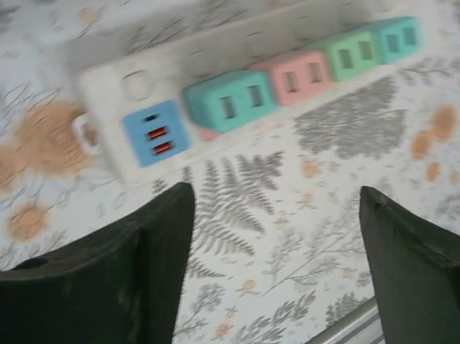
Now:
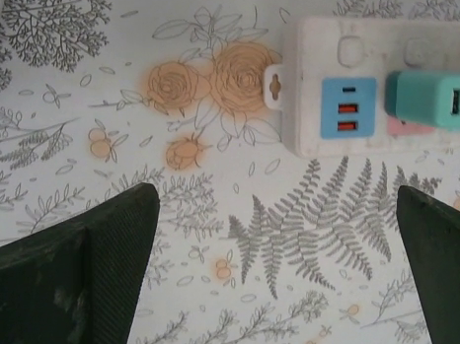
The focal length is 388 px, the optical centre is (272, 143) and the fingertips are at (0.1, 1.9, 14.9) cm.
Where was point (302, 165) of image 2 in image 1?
[146, 189]
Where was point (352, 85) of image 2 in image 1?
[151, 113]
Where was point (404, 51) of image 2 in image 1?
[188, 68]
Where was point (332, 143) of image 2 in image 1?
[154, 167]
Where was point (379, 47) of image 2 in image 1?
[163, 73]
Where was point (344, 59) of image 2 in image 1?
[135, 94]
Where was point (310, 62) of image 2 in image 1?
[102, 109]
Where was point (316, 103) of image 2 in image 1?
[123, 140]
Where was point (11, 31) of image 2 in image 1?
out of view
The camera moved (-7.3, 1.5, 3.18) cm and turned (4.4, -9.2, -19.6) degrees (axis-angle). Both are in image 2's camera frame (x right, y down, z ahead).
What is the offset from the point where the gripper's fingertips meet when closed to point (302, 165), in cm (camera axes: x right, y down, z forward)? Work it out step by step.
In image 1: (146, 189)
Lens distortion: small
Without the rotation = (146, 189) rotated by (-4.4, 9.2, 19.6) degrees = (198, 183)
Parallax in x = 198 - 302 = -104 px
Pixels from centre = 198 - 272 = -74 px
Depth = (focal length × move right - pixels from centre × move ahead) / parallax = (388 × (-7.3) - (-74) × 3.18) / (-104) = (-2832.4 - (-235.32)) / (-104) = -2597.08 / (-104) = 25.0 cm
Right of the camera = (x - centre x) × depth / focal length = (302 - 272) × 25.0 / 388 = 1.9 cm
Down from the camera = (y - centre y) × depth / focal length = (165 - 143) × 25.0 / 388 = 1.4 cm
Offset = (right, down, depth) - fingertips = (1.9, 1.4, 25.0) - (0.1, 1.9, 14.9) = (1.8, -0.5, 10.1) cm
Is that point where the fingertips would close? no
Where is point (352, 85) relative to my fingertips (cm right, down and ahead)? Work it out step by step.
In image 1: (151, 113)
Lens distortion: small
Without the rotation = (151, 113) rotated by (-4.4, 9.2, 19.6) degrees = (227, 116)
Parallax in x = 227 - 352 = -125 px
Pixels from centre = 227 - 272 = -45 px
Depth = (focal length × move right - pixels from centre × move ahead) / parallax = (388 × (-7.3) - (-45) × 3.18) / (-125) = (-2832.4 - (-143.1)) / (-125) = -2689.3 / (-125) = 21.5 cm
Right of the camera = (x - centre x) × depth / focal length = (352 - 272) × 21.5 / 388 = 4.4 cm
Down from the camera = (y - centre y) × depth / focal length = (85 - 143) × 21.5 / 388 = -3.2 cm
Offset = (right, down, depth) - fingertips = (4.4, -3.2, 21.5) - (0.1, 1.9, 14.9) = (4.3, -5.1, 6.6) cm
Is that point where the fingertips would close? no
